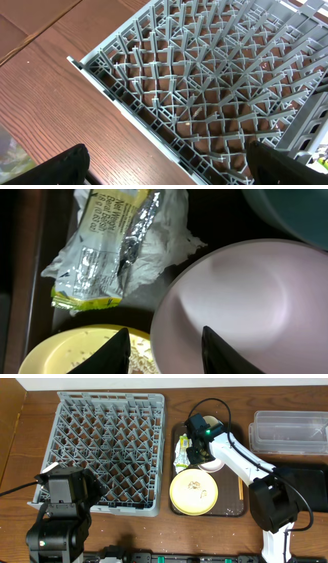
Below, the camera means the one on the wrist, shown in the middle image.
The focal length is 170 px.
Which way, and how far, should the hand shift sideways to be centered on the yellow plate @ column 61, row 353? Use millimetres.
102 millimetres left, more or less.

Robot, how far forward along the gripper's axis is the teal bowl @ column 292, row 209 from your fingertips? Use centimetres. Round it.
Estimated 6 centimetres.

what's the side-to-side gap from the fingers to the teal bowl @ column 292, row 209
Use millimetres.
93 millimetres right or so.

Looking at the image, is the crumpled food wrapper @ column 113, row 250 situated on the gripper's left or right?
The answer is left.

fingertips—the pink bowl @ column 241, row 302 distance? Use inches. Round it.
About 3 inches straight-line.

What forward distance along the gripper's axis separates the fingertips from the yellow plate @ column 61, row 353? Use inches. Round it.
About 2 inches along the axis.

